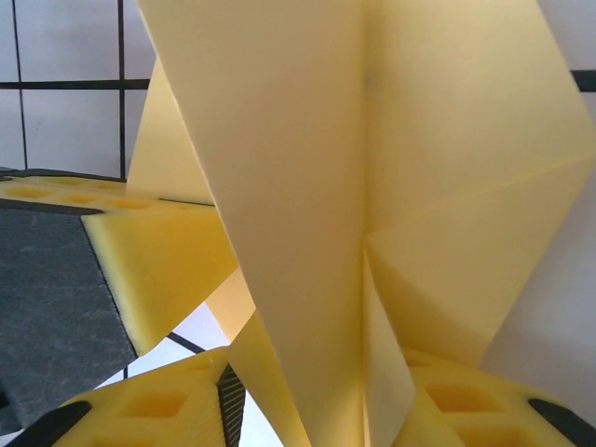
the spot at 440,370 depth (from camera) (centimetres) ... 7
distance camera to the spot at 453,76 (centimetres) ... 8
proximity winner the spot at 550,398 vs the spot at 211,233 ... spot at 550,398
